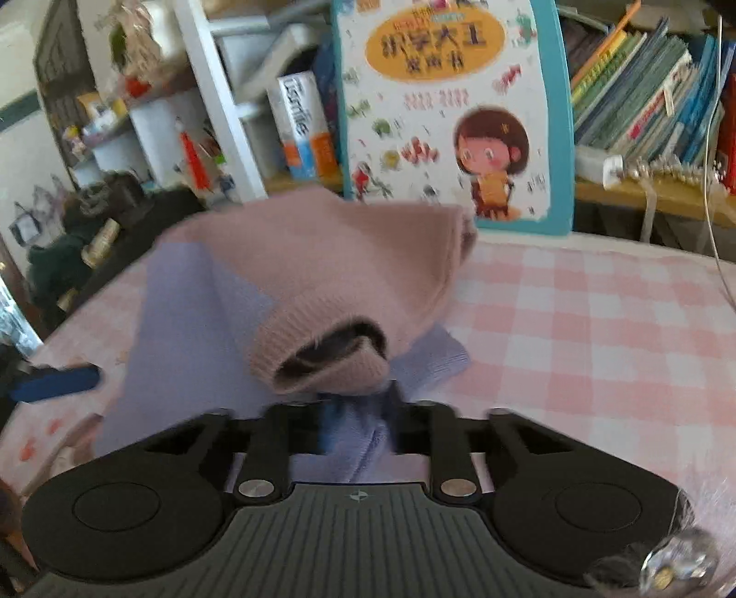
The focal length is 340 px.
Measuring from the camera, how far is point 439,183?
1.021 ft

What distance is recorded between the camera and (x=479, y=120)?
267mm

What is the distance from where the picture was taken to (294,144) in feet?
1.32

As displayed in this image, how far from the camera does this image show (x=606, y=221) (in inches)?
10.27

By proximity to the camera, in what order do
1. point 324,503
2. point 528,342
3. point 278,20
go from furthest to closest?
point 278,20
point 528,342
point 324,503

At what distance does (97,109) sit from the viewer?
2.854ft

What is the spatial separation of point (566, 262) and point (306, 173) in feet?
1.09

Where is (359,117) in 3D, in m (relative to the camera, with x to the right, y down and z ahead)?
(0.005, -0.203, 0.329)

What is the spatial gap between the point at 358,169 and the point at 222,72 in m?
0.25

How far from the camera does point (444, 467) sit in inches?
2.43

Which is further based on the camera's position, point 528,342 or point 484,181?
point 484,181

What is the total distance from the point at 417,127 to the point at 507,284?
180 millimetres

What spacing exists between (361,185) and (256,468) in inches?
13.44

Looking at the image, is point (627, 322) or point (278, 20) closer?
point (627, 322)

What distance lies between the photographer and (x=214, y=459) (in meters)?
0.07

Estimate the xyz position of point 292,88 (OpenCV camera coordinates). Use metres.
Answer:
(-0.078, -0.272, 0.361)

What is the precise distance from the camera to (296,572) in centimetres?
3.9

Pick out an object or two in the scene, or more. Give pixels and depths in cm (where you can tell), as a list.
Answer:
- pink checked tablecloth [598,322]: 18.0 cm
- picture book [451,115]: 27.9 cm
- pink cuff [322,354]
